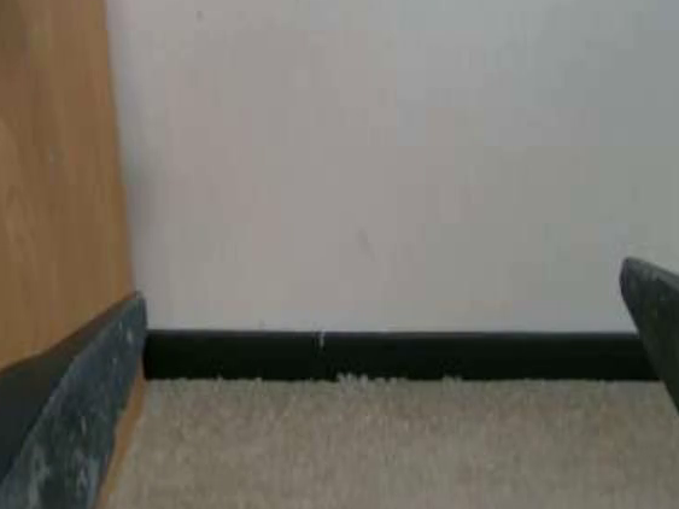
point (285,478) camera depth	645 mm.
camera range to point (284,211)	691 mm.
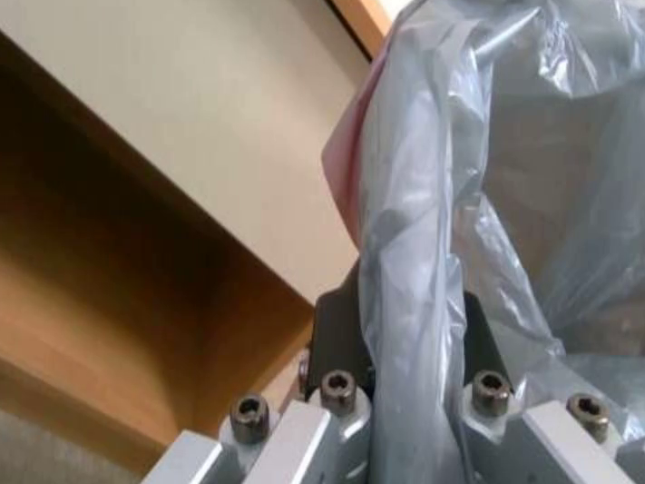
point (485,41) camera depth	126 mm.
camera range to point (152,317)	535 mm.
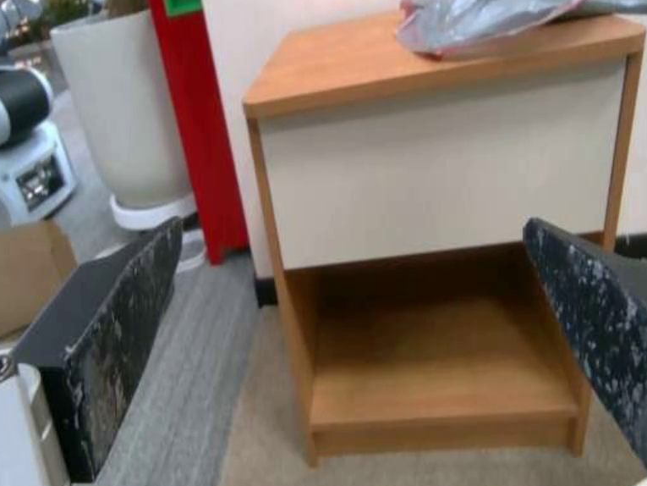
point (91,359) camera depth	77 mm.
camera range to point (589,172)	429 mm.
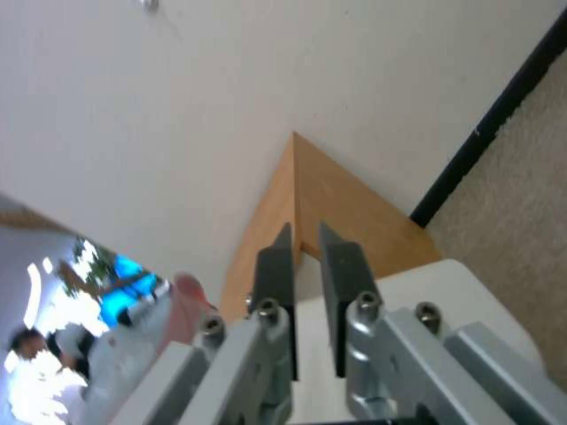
point (285,197) camera depth	525 mm.
camera range to point (270,63)	637 mm.
